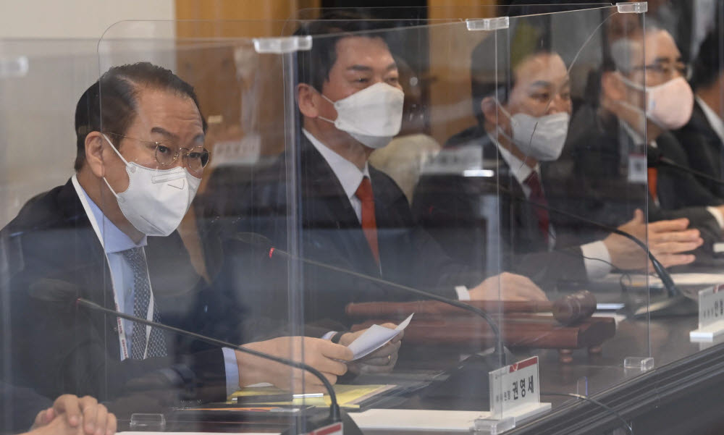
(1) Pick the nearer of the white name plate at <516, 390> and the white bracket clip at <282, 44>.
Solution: white bracket clip
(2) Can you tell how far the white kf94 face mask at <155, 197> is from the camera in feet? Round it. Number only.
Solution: 7
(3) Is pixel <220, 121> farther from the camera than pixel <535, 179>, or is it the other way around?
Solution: pixel <535, 179>
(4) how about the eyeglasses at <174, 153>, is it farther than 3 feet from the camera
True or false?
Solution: true
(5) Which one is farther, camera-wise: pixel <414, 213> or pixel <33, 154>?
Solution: pixel <414, 213>
